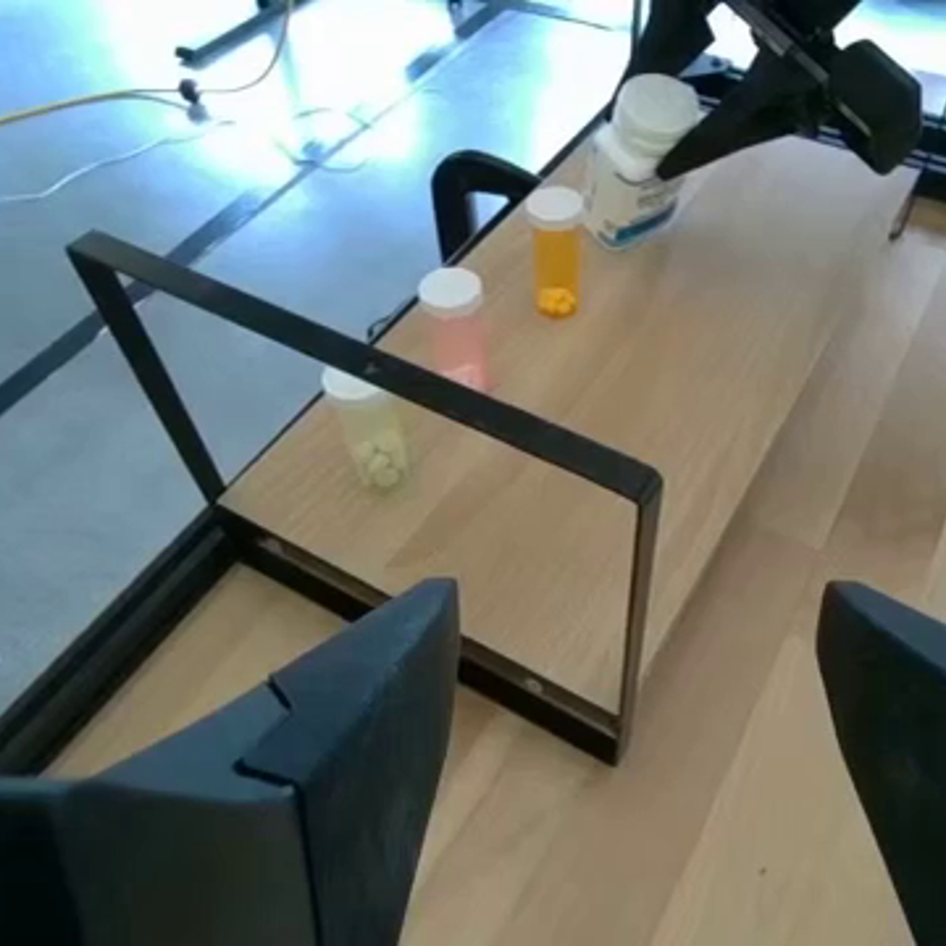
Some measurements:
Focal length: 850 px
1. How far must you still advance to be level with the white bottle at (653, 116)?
About 35.1 cm.
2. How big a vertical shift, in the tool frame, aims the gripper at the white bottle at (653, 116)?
Up by 8.1 cm.
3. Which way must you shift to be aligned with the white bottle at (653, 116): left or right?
Right.
